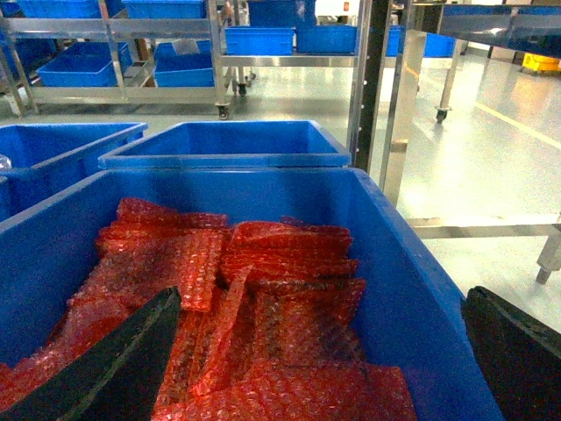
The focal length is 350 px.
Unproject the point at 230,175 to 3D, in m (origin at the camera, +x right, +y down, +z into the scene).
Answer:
(-0.076, -0.056, 0.474)

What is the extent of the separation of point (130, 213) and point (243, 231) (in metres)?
0.15

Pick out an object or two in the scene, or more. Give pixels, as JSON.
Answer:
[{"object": "steel upright post", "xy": [379, 88]}]

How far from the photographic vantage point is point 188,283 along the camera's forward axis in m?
0.34

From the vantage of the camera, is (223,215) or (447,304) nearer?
(447,304)

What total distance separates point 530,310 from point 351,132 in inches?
25.98

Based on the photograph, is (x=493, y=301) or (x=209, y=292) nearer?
(x=493, y=301)

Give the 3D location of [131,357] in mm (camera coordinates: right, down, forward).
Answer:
(-32, 29, 72)

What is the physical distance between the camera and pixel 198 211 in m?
0.49

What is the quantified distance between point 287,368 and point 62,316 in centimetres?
24.5

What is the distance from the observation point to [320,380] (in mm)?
228

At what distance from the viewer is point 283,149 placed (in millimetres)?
941

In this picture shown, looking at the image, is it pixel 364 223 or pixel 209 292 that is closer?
pixel 209 292

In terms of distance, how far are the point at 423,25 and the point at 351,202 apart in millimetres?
405

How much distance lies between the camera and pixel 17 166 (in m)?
0.88

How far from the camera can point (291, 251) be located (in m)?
0.40

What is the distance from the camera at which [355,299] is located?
1.268 ft

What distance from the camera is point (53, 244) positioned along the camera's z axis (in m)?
0.34
